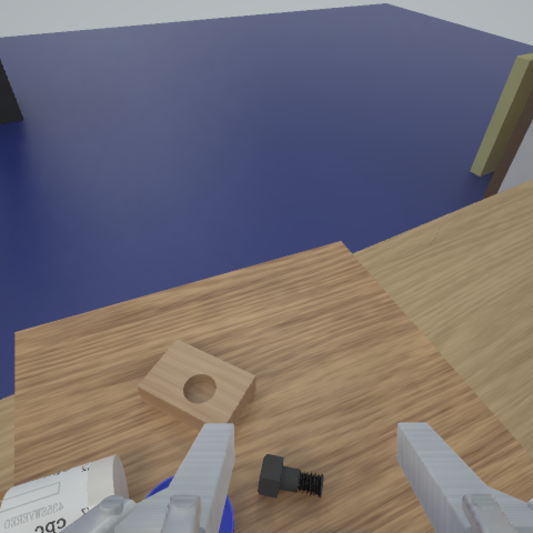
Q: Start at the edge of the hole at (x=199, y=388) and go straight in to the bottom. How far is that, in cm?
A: ~1.4 centimeters.
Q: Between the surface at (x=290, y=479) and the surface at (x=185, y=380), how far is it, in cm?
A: ~11.4 centimeters.
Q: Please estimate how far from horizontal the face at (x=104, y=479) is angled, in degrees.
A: ~6°.
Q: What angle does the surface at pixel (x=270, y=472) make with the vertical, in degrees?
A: ~89°.
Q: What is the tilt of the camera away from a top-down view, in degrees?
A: ~47°.
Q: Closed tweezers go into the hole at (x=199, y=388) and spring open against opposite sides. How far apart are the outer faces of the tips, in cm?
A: ~2.7 centimeters.
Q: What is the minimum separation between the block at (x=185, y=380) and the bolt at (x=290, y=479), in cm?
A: ~3.6 centimeters.
